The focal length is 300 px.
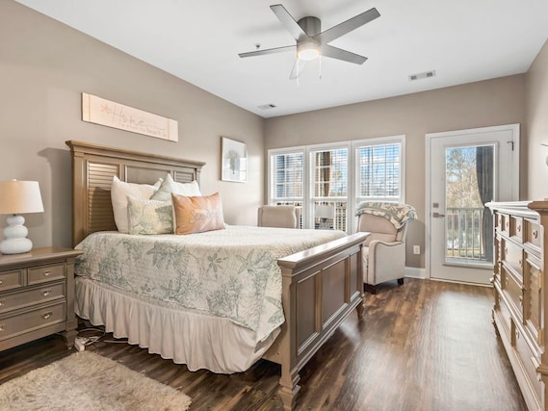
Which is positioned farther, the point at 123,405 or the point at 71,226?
the point at 71,226

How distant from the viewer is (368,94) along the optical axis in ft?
14.7

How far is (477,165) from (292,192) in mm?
2790

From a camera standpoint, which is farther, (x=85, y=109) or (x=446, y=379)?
(x=85, y=109)

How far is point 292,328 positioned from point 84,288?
1.94 metres

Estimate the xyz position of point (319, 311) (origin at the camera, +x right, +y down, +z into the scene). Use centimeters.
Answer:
(29, 69, 193)

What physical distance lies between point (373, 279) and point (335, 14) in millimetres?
2819

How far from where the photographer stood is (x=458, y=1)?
241cm

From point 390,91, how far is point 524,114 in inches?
63.3

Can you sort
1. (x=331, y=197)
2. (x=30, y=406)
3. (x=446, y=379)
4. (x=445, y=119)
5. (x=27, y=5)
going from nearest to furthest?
(x=30, y=406) < (x=446, y=379) < (x=27, y=5) < (x=445, y=119) < (x=331, y=197)

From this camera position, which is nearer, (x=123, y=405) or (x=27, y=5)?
(x=123, y=405)

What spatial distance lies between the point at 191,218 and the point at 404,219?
9.32ft

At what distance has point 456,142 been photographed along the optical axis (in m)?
4.17

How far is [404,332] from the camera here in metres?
2.54

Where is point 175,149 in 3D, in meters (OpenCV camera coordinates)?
(-1.27, -0.72, 3.75)

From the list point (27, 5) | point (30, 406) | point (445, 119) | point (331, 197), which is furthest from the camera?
point (331, 197)

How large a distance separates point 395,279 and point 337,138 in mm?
2404

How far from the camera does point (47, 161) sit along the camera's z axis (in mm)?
2489

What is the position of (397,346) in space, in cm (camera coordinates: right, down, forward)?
(93, 107, 228)

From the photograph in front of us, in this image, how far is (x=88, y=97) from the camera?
276 centimetres

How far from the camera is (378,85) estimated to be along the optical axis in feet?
13.4

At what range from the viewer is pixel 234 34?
2.80m

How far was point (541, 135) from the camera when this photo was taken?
3184 mm
